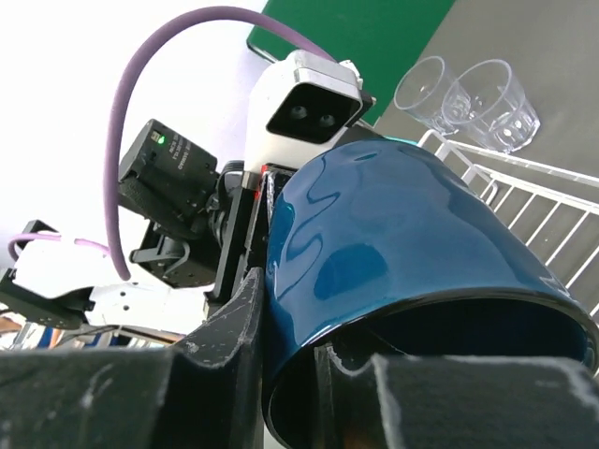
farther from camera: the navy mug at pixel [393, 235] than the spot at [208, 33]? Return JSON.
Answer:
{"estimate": false}
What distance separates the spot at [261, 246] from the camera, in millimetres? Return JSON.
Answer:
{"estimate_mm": 195}
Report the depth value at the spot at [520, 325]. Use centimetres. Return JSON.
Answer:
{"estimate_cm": 11.3}
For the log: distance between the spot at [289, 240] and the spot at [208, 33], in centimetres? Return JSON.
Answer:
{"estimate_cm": 67.0}
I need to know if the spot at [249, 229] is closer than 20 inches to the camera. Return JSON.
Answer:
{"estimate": true}
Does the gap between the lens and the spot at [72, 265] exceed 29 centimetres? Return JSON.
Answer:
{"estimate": true}
